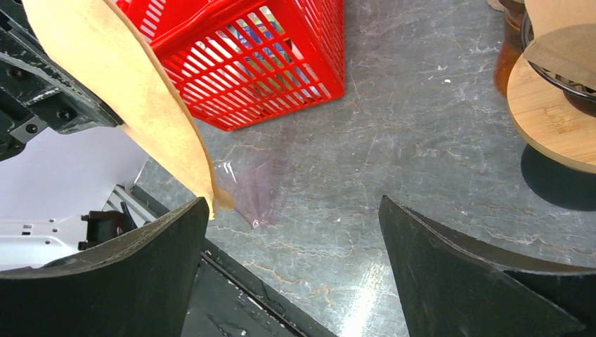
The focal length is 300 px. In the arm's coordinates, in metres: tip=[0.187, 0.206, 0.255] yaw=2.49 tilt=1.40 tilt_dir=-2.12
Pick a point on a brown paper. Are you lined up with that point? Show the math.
Brown paper: pixel (561, 50)
Where the gripper would land if it went straight down: (411, 271)
Offset right in the picture ≈ 0.129 m
Offset up in the picture ≈ 0.058 m
Picture right, in the arm's axes = (cos(yaw), sin(yaw)) = (cos(2.49), sin(2.49)) = (-0.795, 0.606)
Picture up, in the arm's axes = (-sin(yaw), cos(yaw)) = (-0.606, -0.795)
Move = offset right · picture right + offset up · picture up = 0.129 · (-0.795, 0.606) + 0.058 · (-0.606, -0.795) = (-0.138, 0.032) m
New position = tip + move = (0.187, 0.206) + (-0.138, 0.032) = (0.049, 0.238) m
Distance to move = √((-0.138)² + 0.032²) = 0.142 m
Lined up (within 0.02 m)? 0.142 ≥ 0.02, so no
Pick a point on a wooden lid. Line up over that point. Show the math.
Wooden lid: pixel (555, 128)
Where the gripper would land if it went straight down: (411, 271)
Offset right in the picture ≈ 0.133 m
Offset up in the picture ≈ 0.056 m
Picture right, in the arm's axes = (cos(yaw), sin(yaw)) = (cos(2.49), sin(2.49)) = (-0.795, 0.606)
Picture up, in the arm's axes = (-sin(yaw), cos(yaw)) = (-0.606, -0.795)
Move = offset right · picture right + offset up · picture up = 0.133 · (-0.795, 0.606) + 0.056 · (-0.606, -0.795) = (-0.140, 0.036) m
New position = tip + move = (0.187, 0.206) + (-0.140, 0.036) = (0.047, 0.242) m
Distance to move = √((-0.140)² + 0.036²) = 0.145 m
Lined up before the move (within 0.02 m)? 0.145 ≥ 0.02, so no
